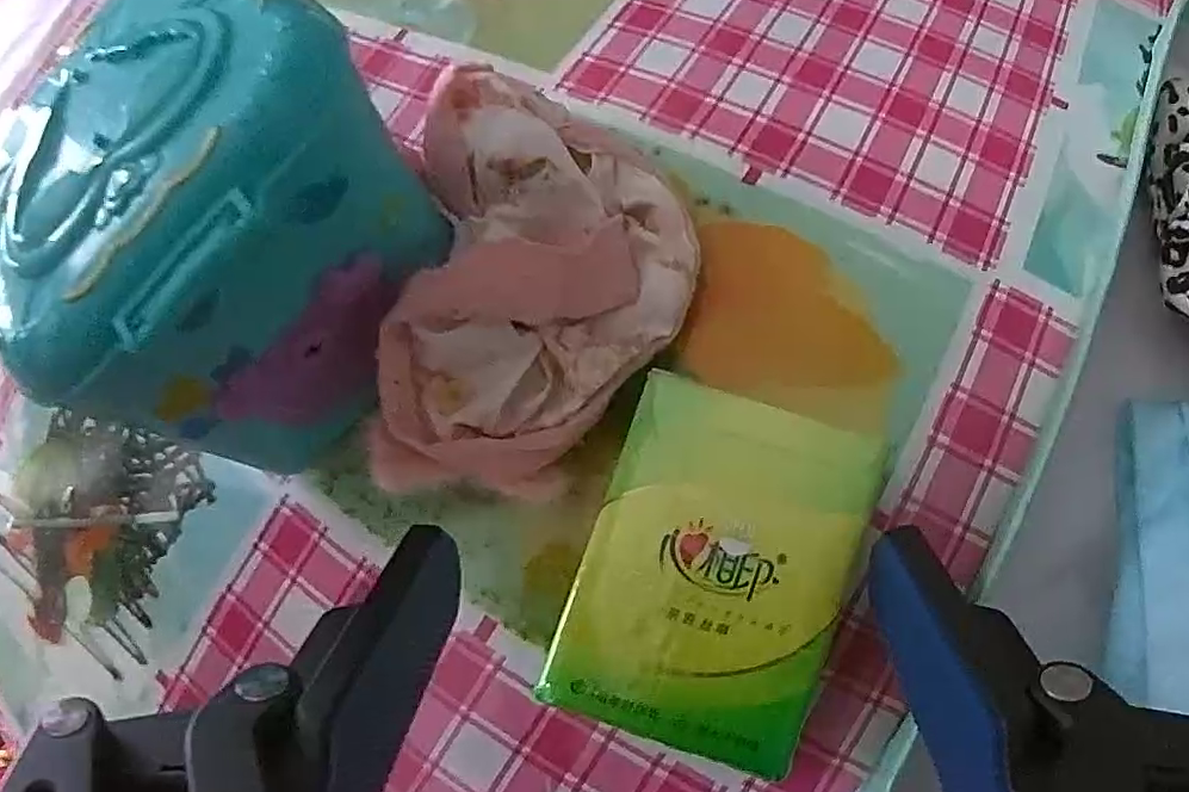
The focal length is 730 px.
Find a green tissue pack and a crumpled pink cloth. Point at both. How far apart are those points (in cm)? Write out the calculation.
Green tissue pack: at (719, 574), depth: about 11.3 cm
Crumpled pink cloth: at (525, 301), depth: about 12.8 cm
Offset across the image: about 5.5 cm
Depth offset = 12.8 - 11.3 = 1.5 cm
Distance = sqrt(offset across the image^2 + depth offset^2) = sqrt(5.5^2 + 1.5^2) = 5.7 cm
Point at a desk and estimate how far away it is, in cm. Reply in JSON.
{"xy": [835, 26], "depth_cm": 18.0}
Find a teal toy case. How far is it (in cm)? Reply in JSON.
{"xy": [193, 216], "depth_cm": 8.3}
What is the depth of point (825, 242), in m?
0.16
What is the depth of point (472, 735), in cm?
12.7
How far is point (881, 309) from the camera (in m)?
0.15
